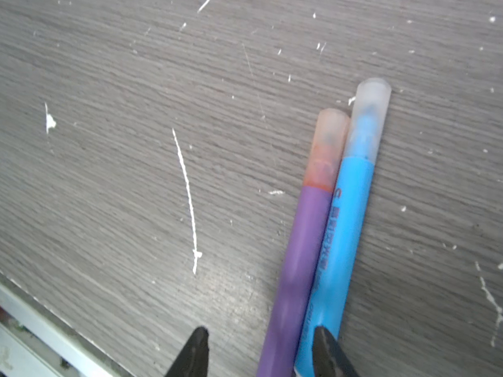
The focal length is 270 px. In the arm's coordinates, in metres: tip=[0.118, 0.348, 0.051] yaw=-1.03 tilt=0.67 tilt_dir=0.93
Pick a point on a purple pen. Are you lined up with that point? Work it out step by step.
Purple pen: at (286, 321)
Where the gripper would land if it went straight down: (284, 317)
Offset right in the image ~ 0.000 m
Offset up in the image ~ -0.001 m
Image right, in the arm's axes = (cos(yaw), sin(yaw)) = (cos(-1.03), sin(-1.03)) = (0.515, -0.857)
Image up, in the arm's axes = (-sin(yaw), cos(yaw)) = (0.857, 0.515)
Move = offset right * image right + offset up * image up = 0.000 * (0.515, -0.857) + (-0.001) * (0.857, 0.515) = (-0.001, -0.001) m
New position = tip + move = (0.118, 0.348) + (-0.001, -0.001) = (0.117, 0.347) m
Distance to move = sqrt((-0.001)**2 + (-0.001)**2) = 0.001 m
Lined up (within 0.02 m)? 0.001 < 0.02, so yes
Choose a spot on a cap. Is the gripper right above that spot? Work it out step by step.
Cap: at (373, 92)
Where the gripper would land if it went straight down: (284, 317)
Offset right in the image ~ 0.040 m
Offset up in the image ~ 0.094 m
Image right, in the arm's axes = (cos(yaw), sin(yaw)) = (cos(-1.03), sin(-1.03)) = (0.515, -0.857)
Image up, in the arm's axes = (-sin(yaw), cos(yaw)) = (0.857, 0.515)
Move = offset right * image right + offset up * image up = 0.040 * (0.515, -0.857) + 0.094 * (0.857, 0.515) = (0.101, 0.014) m
New position = tip + move = (0.118, 0.348) + (0.101, 0.014) = (0.219, 0.362) m
Distance to move = sqrt(0.101**2 + 0.014**2) = 0.102 m
Lined up (within 0.02 m)? 0.102 >= 0.02, so no
